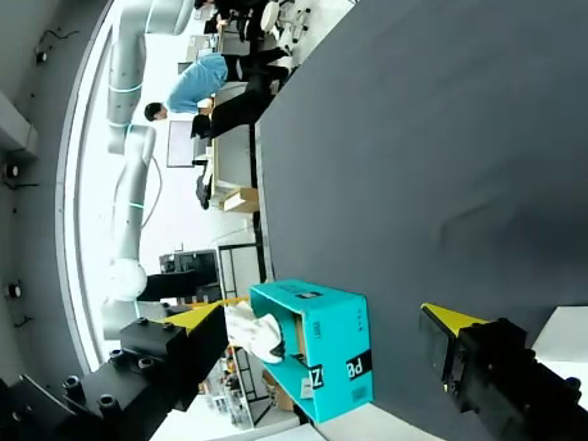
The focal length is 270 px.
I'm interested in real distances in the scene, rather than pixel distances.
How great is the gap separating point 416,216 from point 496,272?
17.0 centimetres

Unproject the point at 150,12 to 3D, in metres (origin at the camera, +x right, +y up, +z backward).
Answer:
(-0.323, 0.429, -0.386)

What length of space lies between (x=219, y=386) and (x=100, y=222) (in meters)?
2.49

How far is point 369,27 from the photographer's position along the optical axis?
0.46 meters

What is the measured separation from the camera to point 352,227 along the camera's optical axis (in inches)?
23.17

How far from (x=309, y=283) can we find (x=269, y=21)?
2.50 meters

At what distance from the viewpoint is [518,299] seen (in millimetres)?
255

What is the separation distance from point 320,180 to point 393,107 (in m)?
0.30

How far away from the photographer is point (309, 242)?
2.569ft

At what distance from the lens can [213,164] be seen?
8.794 feet

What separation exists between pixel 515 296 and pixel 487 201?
0.456 feet

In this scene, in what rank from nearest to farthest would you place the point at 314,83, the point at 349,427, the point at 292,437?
the point at 314,83
the point at 349,427
the point at 292,437

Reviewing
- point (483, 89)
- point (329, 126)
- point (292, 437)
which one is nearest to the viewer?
point (483, 89)

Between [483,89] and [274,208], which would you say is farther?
[274,208]

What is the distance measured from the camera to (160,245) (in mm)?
2918

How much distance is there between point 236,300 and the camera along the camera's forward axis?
93.05 inches

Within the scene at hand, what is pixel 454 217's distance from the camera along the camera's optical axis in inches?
13.92

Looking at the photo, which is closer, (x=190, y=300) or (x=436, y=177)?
(x=436, y=177)

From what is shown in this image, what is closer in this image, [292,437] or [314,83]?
[314,83]

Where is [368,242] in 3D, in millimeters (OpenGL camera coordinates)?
(153, -47, -546)

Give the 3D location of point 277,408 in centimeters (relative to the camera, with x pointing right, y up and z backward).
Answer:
(-29.9, -257.0, -306.4)

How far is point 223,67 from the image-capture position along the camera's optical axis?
2153 millimetres

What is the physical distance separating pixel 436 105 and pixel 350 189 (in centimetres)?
27.5
